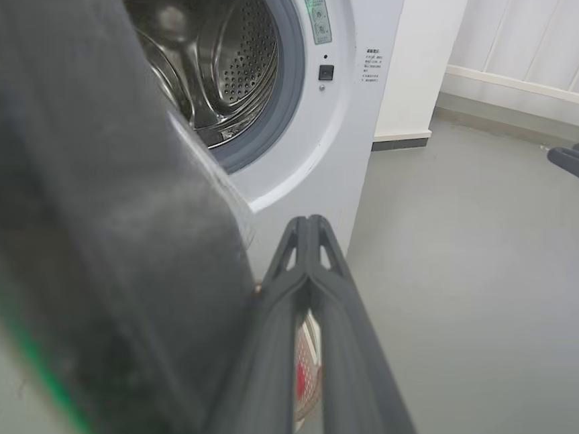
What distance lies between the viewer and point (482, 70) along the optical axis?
158.1 centimetres

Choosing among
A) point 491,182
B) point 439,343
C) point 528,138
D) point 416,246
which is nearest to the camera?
point 439,343

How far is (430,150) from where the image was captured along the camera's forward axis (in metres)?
1.30

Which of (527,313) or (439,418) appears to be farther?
(527,313)

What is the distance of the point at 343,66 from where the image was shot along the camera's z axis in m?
0.46

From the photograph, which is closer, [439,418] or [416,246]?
[439,418]

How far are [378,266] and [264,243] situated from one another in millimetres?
356

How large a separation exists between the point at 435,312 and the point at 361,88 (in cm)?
52.1

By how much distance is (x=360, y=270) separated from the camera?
80.1cm

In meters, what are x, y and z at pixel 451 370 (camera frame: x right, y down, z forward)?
(0.312, 0.300, 0.616)

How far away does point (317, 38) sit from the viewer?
42.9 cm

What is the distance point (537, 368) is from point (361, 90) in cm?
65.2

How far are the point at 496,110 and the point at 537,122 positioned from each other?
0.806ft

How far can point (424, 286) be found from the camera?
77.3 centimetres

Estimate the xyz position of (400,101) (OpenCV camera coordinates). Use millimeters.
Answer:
(406, -427, 1164)

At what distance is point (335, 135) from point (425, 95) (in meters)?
0.85

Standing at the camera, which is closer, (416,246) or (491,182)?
(416,246)

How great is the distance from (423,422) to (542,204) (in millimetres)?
929

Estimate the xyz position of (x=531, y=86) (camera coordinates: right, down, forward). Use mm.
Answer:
(1294, -701, 1593)

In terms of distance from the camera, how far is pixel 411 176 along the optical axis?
114.3cm

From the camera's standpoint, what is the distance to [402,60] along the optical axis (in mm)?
1061

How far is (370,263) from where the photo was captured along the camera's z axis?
2.694ft

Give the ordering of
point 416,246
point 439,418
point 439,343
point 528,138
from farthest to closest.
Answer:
point 528,138 → point 416,246 → point 439,343 → point 439,418
